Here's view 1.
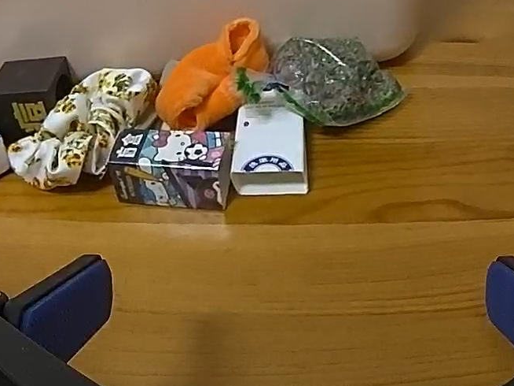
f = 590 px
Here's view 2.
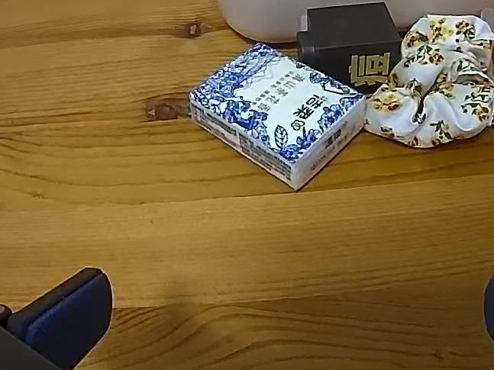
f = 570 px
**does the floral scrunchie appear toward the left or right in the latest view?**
Right

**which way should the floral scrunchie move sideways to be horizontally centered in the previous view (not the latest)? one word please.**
Right

